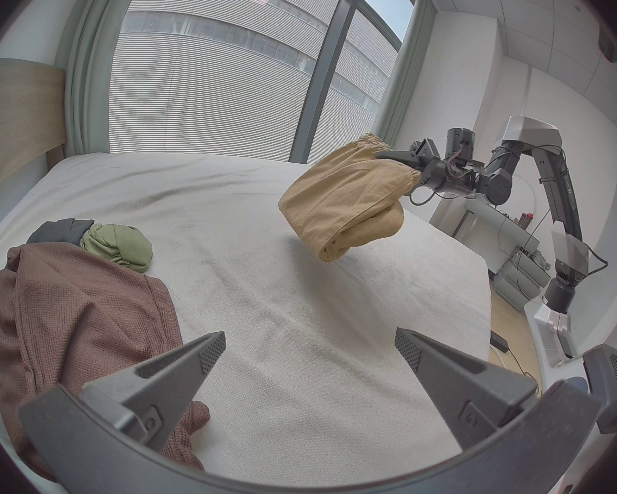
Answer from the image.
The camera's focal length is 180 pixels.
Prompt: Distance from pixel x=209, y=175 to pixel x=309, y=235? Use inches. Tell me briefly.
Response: Best guess: 22.2 inches.

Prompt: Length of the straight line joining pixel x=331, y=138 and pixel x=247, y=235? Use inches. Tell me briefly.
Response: 58.7 inches or so.

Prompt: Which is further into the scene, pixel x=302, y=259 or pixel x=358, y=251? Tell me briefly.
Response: I'd go with pixel x=358, y=251.

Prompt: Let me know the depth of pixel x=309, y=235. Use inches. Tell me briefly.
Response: Looks like 10.0 inches.

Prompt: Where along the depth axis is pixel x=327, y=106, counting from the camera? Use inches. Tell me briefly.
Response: 49.9 inches, roughly.

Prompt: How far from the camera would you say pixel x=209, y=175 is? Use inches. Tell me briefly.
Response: Approximately 23.6 inches.

